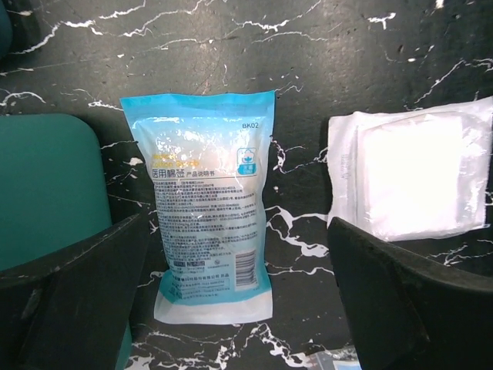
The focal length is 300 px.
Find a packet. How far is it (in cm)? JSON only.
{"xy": [202, 144], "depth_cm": 19.2}
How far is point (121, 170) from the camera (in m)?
0.216
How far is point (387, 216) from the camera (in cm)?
21.1
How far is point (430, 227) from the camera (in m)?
0.209
